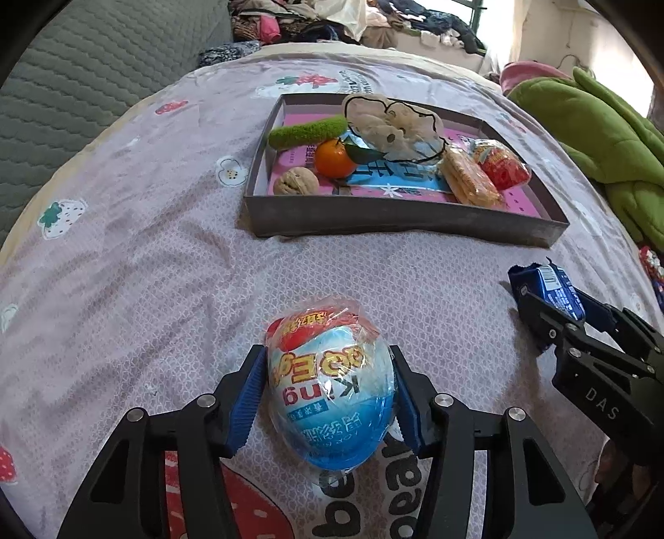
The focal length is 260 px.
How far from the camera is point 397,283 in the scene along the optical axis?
0.152 meters

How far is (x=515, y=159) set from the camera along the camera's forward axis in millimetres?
178

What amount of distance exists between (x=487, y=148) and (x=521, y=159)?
0.092m

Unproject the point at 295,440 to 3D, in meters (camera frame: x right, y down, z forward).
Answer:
(-0.012, 0.057, 0.081)

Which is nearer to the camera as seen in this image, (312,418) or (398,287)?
(312,418)

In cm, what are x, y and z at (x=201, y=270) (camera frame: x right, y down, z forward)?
(-8.0, -0.8, 14.7)

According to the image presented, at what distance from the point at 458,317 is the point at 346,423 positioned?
9.9 centimetres

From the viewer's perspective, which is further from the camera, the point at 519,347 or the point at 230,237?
the point at 230,237

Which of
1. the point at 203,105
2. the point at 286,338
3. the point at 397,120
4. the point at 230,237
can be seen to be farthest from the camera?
the point at 203,105

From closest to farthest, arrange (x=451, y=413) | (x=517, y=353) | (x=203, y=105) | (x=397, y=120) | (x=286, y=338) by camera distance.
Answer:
(x=451, y=413) < (x=286, y=338) < (x=517, y=353) < (x=397, y=120) < (x=203, y=105)

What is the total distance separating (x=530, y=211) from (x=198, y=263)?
0.316m

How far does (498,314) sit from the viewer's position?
5.44 inches

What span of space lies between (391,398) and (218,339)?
0.093 m

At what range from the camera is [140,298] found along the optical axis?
0.133 metres

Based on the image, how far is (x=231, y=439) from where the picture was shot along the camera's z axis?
0.063m

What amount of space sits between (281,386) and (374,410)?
3.3 cm

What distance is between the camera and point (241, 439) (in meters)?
0.071

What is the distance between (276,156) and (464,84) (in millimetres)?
682

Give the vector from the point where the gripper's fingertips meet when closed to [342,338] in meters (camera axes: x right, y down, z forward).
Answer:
(0.006, -0.016, -0.041)

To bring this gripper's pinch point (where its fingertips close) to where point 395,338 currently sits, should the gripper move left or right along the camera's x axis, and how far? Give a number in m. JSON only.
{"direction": "right", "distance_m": 0.037}

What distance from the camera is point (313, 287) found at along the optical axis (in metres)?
0.151

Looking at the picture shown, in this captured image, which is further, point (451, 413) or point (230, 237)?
point (230, 237)

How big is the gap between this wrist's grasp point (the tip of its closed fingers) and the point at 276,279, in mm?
53

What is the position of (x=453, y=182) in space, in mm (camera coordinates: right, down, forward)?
(111, -90, 194)

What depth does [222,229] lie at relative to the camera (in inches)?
6.50

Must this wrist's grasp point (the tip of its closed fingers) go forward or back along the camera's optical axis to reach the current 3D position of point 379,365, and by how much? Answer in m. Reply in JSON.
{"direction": "back", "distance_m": 0.043}

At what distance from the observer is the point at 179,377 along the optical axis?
0.111 metres
